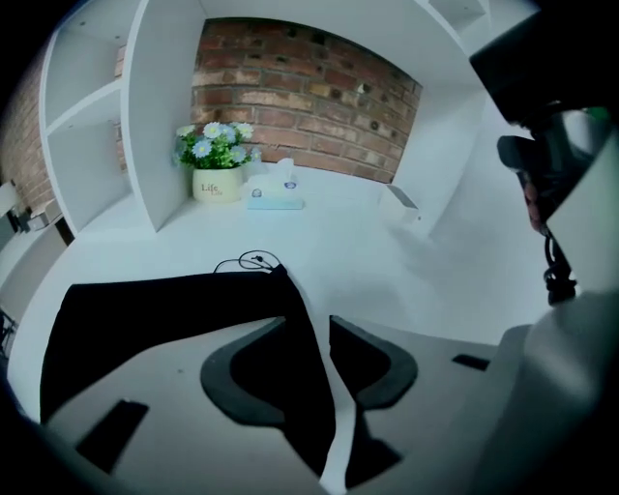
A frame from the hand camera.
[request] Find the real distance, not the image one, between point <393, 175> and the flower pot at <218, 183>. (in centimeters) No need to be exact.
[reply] 67 centimetres
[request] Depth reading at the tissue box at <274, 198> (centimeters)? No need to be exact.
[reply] 30 centimetres
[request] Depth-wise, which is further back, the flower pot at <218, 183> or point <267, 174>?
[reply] Point <267, 174>
